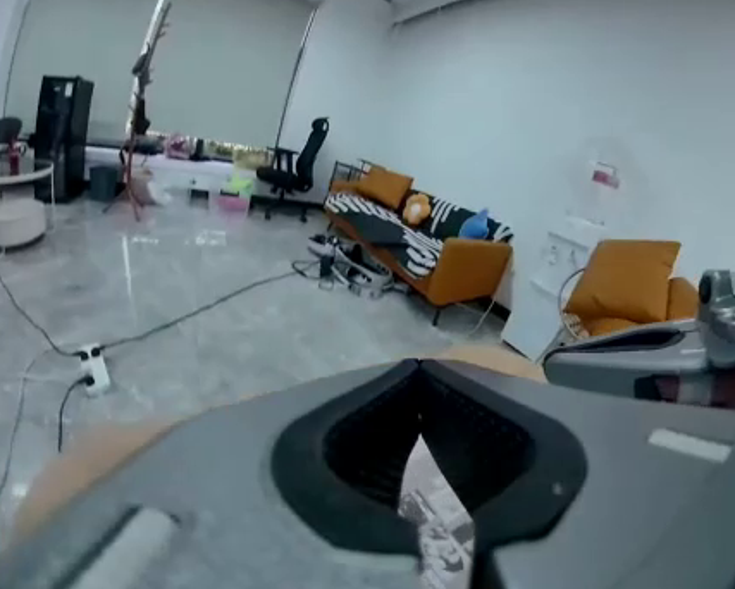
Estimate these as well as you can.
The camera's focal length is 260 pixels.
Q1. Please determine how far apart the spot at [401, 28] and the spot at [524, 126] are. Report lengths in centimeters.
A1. 270.6cm

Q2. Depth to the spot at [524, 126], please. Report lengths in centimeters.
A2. 138.8cm

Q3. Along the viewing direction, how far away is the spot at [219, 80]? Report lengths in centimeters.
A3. 231.6cm

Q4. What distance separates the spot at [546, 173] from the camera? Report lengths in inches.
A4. 52.0in

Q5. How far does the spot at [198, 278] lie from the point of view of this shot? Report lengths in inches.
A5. 59.0in

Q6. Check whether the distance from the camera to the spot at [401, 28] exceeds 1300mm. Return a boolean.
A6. true

